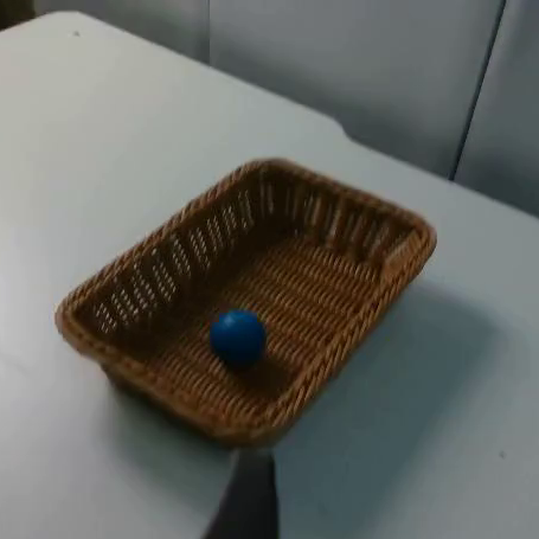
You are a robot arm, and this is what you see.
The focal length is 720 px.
Would someone be mistaken to describe the basket located at (155, 236) as smaller than the ball?

yes

Does the ball need a bigger clear spot on the shelf than the basket located at (155, 236) before the robot sets it down?

no

After turning this image 90 degrees to the left, is the basket located at (155, 236) in the top or bottom half?

bottom

